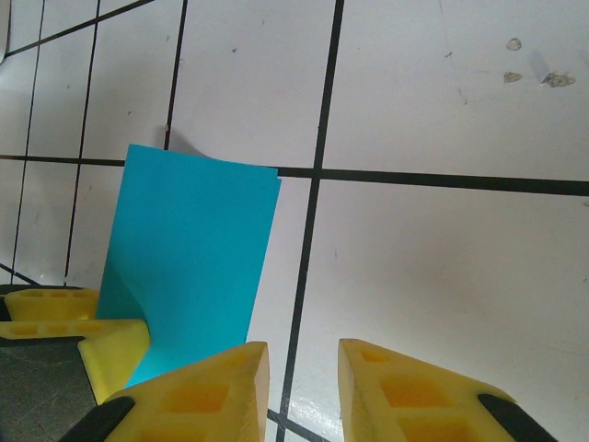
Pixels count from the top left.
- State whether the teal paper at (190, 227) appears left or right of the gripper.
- Left, no doubt.
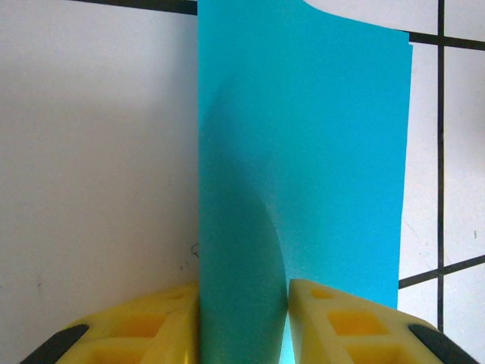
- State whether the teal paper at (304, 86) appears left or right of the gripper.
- Right, no doubt.
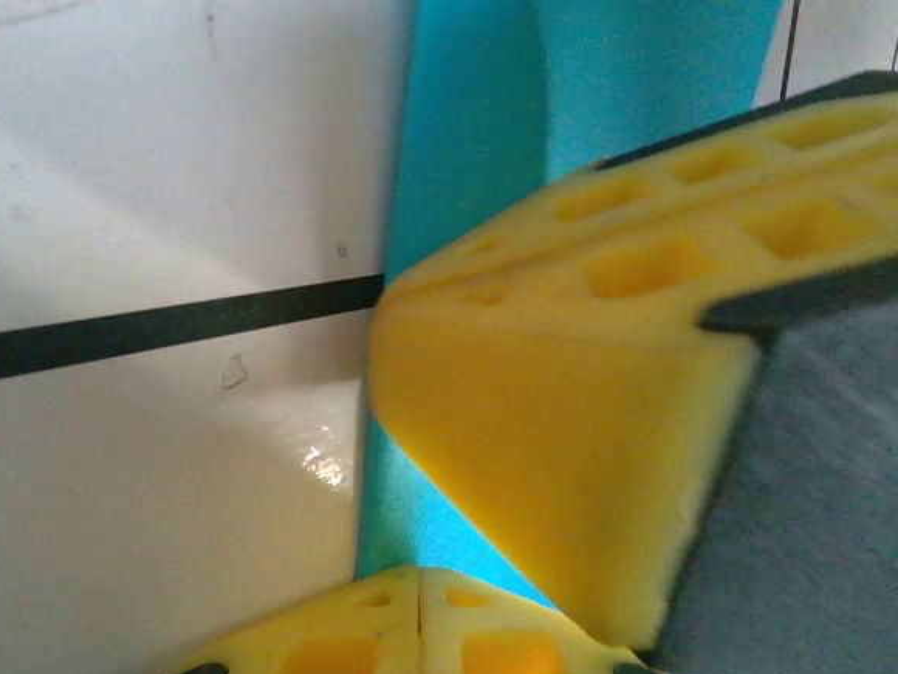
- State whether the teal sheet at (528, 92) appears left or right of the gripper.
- Right, no doubt.
